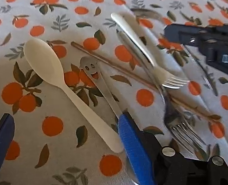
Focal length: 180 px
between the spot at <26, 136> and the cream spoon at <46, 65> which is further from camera The cream spoon at <46, 65>.
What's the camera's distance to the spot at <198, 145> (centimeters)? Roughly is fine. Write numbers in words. Eighteen centimetres.
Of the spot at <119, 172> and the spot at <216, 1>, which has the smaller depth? The spot at <119, 172>.
